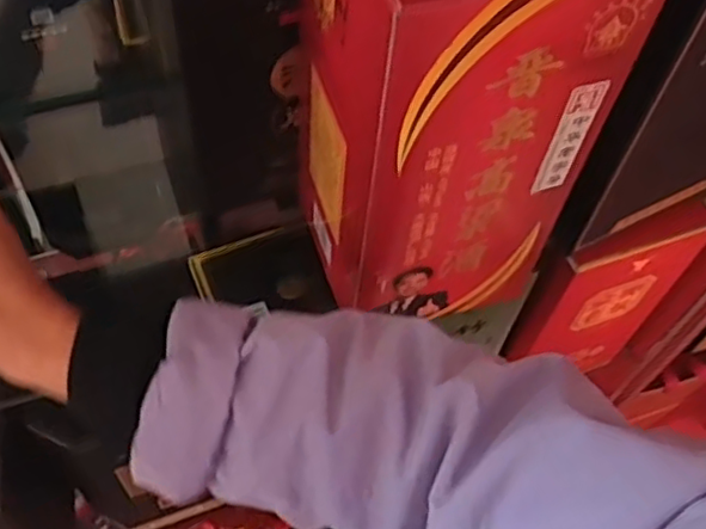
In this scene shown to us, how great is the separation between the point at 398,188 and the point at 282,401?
118 mm

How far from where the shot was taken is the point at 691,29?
396 millimetres

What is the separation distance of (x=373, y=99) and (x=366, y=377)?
0.123 m

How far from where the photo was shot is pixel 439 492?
1.032 ft

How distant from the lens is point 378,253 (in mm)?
424

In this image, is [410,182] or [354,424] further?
[410,182]

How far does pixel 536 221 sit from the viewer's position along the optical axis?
462mm

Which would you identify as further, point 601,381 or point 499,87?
point 601,381

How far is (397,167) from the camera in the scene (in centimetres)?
36.5

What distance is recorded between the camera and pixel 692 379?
111.7 cm

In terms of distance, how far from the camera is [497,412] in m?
0.319

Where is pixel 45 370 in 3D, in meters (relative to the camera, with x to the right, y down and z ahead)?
(-0.135, 0.046, 0.335)

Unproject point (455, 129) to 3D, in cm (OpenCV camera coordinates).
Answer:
(4.7, -6.2, 35.4)

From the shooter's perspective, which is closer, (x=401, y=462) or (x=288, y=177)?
(x=401, y=462)

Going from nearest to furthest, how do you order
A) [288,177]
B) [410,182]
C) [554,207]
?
[410,182]
[554,207]
[288,177]

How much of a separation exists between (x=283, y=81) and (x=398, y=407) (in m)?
0.231

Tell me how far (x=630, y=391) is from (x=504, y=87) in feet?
2.761

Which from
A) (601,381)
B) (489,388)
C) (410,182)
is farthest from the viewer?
(601,381)

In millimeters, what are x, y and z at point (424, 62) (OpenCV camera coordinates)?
(29, -82, 309)

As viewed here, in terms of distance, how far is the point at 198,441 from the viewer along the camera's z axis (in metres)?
0.334

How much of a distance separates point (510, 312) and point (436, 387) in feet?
1.302

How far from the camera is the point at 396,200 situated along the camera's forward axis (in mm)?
385

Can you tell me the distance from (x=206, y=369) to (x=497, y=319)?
436mm
